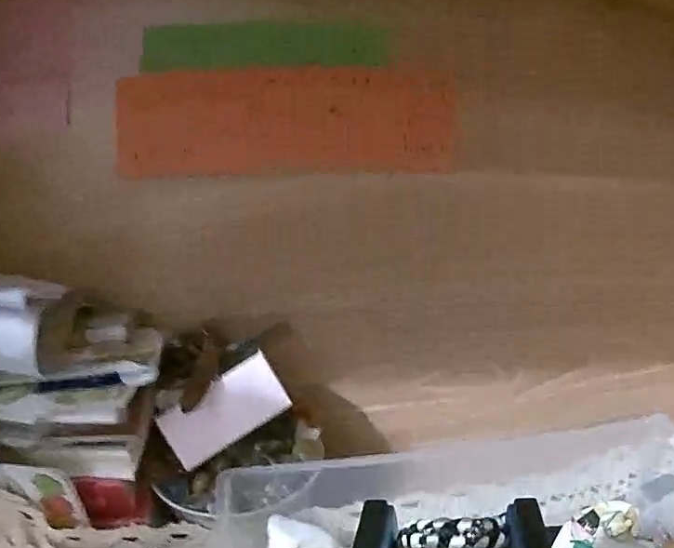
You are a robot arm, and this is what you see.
Query: Are the camera and the spot at pixel (311,326) separated by more than 15 cm? Return a boolean.
Result: true
Query: what is distance of the spot at pixel (155,201) to the camera
Use centimeters. Tell me briefly.
Result: I'd estimate 33.5 cm.
Query: Between the spot at pixel (453,289) and the spot at pixel (363,103), what's the distance (centimeters)? Tell me briefly.
Result: Approximately 14.0 cm.
Query: Any idea how far the spot at pixel (613,22) is from the spot at pixel (623,393) (centimeters)? Tell me briefly.
Result: Roughly 30.8 cm.
Query: how far is it the spot at pixel (318,369) to the spot at pixel (155,201)
Use centimeters. Tell me briefly.
Result: I'd say 15.6 cm.
Query: What's the depth of the spot at pixel (453,289) in this frame (centimeters)? Tell me briefly.
Result: That's 38.6 cm.
